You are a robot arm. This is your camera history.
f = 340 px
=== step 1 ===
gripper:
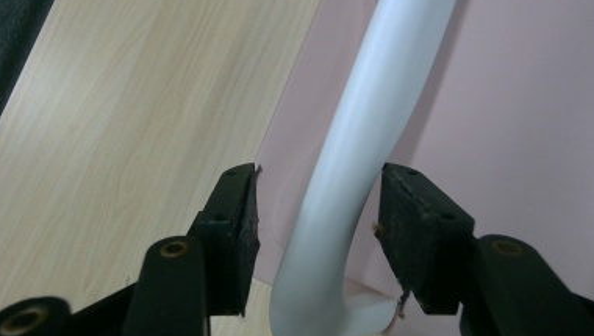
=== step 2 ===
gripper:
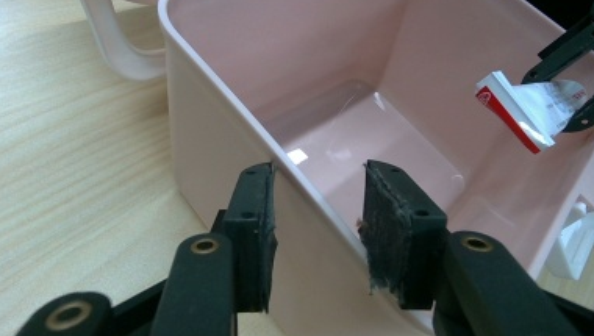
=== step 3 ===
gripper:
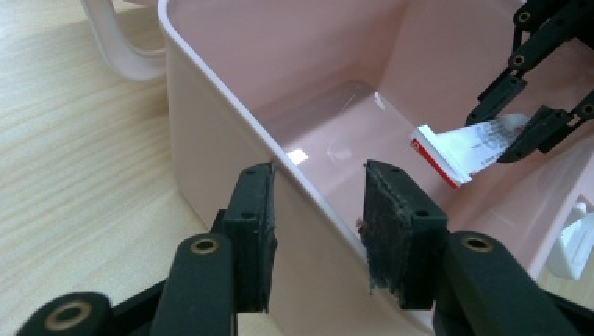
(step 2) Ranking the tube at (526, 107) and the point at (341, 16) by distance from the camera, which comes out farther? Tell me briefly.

My answer is the point at (341, 16).

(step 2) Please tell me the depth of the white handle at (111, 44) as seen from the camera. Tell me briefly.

20.2 cm or so.

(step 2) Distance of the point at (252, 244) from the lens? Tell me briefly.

Around 7.1 cm.

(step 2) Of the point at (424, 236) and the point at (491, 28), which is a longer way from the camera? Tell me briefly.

The point at (491, 28) is further.

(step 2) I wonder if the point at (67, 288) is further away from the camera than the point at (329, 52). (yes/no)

no

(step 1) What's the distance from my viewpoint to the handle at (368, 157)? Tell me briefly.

Roughly 9.3 cm from the viewpoint.

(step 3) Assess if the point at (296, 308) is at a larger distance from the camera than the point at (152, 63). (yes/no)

no

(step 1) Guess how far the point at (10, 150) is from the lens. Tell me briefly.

Roughly 34.7 cm from the viewpoint.

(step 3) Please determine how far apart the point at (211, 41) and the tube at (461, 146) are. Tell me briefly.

13.8 cm

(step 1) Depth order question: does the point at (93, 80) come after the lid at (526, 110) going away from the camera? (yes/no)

yes

